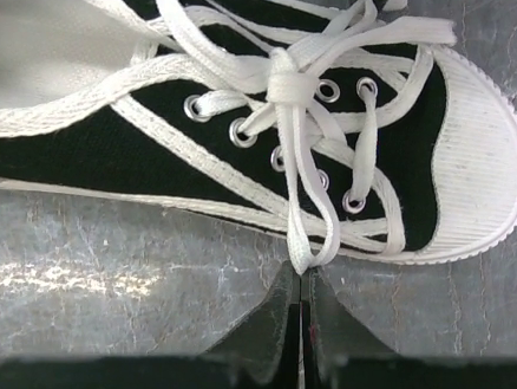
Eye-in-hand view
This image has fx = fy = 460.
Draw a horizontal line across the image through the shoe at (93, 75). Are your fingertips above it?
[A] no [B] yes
[A]
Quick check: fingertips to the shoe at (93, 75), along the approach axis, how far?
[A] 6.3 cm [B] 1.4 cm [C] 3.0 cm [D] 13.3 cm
[C]
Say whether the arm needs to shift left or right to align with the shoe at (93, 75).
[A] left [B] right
[A]
